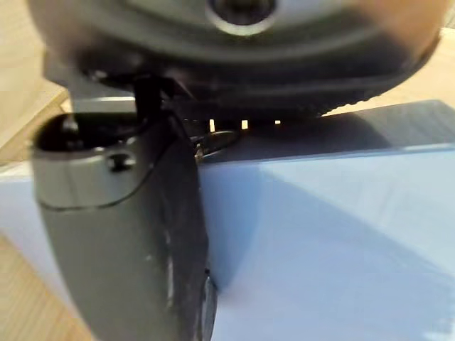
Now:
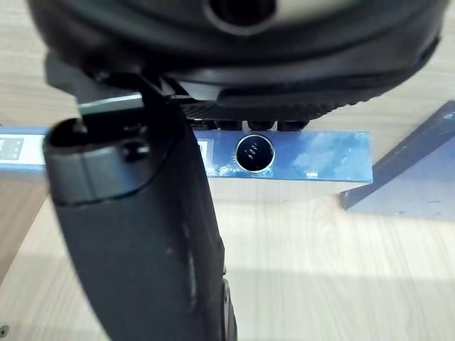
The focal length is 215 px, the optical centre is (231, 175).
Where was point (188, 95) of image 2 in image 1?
on the gripper
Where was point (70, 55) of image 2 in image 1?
on the gripper
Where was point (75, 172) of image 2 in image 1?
moved
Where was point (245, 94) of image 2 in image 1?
on the gripper
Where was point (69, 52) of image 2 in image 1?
on the gripper
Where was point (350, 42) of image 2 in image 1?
on the gripper
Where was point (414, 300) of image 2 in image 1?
out of view
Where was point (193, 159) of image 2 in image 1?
on the gripper
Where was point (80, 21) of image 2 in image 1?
on the gripper
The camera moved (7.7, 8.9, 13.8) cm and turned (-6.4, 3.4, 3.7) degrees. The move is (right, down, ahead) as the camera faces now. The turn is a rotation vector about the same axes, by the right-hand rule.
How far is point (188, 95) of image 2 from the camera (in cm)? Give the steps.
Same point in image 1: it moves with the camera, so can't triangulate
Depth by eye ≈ 5.8 cm
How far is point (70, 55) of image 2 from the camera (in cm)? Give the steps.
Same point in image 1: it moves with the camera, so can't triangulate
Depth by eye ≈ 5.0 cm
